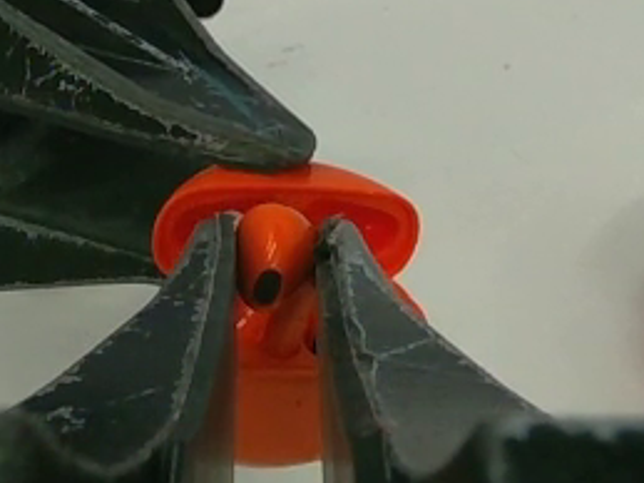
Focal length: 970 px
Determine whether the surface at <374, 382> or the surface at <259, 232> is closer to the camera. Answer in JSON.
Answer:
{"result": "surface at <374, 382>"}
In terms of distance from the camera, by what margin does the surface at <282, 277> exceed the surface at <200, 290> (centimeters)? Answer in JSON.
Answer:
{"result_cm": 4.1}
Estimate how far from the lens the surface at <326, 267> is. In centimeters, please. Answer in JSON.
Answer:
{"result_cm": 12.8}
